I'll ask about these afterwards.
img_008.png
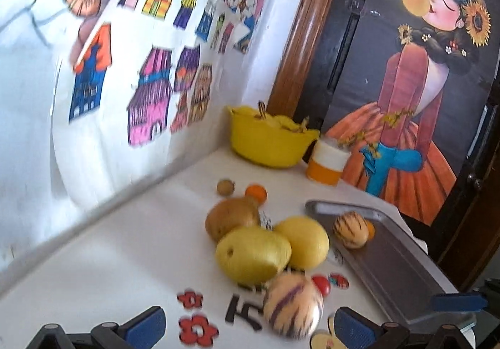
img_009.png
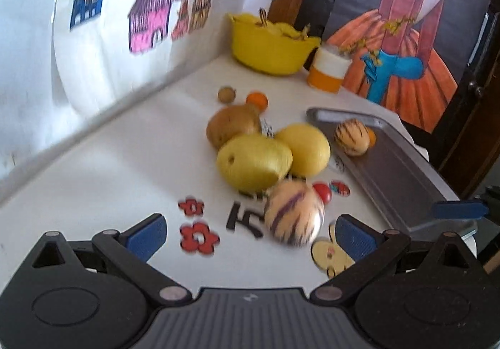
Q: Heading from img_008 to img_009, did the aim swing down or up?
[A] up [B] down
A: [B]
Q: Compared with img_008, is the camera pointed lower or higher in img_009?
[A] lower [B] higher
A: [A]
